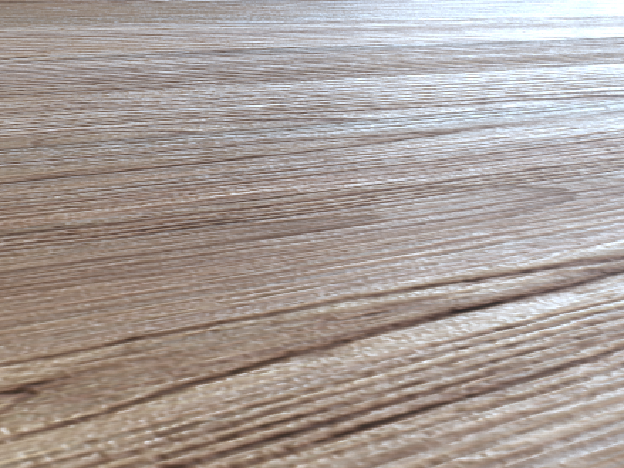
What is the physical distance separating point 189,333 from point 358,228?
0.09m

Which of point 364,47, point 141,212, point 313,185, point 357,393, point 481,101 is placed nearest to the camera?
point 357,393

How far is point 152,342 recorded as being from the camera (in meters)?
0.26

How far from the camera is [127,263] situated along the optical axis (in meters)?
0.31

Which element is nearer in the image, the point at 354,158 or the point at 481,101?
the point at 354,158

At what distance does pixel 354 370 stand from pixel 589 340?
0.18 ft

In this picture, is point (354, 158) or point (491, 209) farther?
point (354, 158)

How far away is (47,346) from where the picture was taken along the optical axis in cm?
26

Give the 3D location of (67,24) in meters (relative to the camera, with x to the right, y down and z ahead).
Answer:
(-0.13, -0.11, 0.67)

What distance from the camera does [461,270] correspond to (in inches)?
12.3

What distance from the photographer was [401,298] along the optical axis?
0.95 feet

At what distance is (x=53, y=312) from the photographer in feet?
0.90

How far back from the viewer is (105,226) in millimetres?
336

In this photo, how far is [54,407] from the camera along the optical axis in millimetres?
230

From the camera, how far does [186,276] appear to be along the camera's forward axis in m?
0.30

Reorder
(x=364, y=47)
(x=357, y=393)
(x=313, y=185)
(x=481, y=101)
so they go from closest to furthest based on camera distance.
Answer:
1. (x=357, y=393)
2. (x=313, y=185)
3. (x=481, y=101)
4. (x=364, y=47)

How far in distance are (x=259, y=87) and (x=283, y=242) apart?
22 cm

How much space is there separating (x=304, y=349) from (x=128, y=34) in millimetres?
428

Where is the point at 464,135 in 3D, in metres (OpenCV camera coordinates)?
(0.06, -0.04, 0.47)

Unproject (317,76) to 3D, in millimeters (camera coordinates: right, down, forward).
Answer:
(2, -72, 577)

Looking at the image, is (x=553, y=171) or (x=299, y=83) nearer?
(x=553, y=171)

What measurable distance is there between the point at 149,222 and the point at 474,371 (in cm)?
12

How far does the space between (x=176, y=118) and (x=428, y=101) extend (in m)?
0.12
